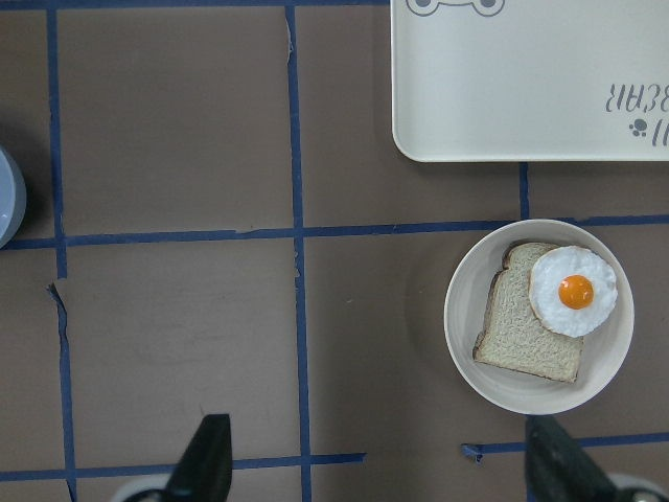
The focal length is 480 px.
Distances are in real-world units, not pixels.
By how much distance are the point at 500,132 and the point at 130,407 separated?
473mm

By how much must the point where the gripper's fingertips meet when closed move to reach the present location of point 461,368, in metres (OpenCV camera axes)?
(0.110, 0.056, 0.317)

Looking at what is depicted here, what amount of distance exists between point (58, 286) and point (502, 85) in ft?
1.634

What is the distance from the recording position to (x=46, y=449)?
488 millimetres

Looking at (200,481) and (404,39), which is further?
(404,39)

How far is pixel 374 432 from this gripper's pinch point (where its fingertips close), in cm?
36.9

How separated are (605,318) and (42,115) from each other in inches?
23.69

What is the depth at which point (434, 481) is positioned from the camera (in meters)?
0.510

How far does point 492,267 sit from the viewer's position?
19.84 inches

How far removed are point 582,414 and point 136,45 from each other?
0.602 m

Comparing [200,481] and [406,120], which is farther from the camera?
[406,120]

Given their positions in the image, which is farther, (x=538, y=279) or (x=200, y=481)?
(x=538, y=279)

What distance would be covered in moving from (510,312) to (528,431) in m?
0.366

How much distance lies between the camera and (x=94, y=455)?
0.490 meters

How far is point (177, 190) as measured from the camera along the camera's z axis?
0.491 m

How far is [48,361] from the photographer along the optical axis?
486mm

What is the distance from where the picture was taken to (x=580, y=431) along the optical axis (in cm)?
51.8

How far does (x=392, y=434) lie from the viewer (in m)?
0.506

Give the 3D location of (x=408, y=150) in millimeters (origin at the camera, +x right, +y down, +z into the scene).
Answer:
(73, -106, 498)

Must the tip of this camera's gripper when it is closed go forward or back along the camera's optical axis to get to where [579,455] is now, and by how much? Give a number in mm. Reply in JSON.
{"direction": "back", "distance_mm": 41}

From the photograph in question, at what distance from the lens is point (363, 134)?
0.500 metres

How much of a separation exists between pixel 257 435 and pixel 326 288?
0.167 meters

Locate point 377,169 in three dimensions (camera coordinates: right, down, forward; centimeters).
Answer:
(4.2, -8.6, 50.2)

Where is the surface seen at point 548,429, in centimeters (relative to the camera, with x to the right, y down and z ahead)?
(5.8, 4.8, 13.3)

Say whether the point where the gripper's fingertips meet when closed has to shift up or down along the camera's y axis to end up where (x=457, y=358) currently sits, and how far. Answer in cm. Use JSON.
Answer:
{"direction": "down", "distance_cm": 4.7}
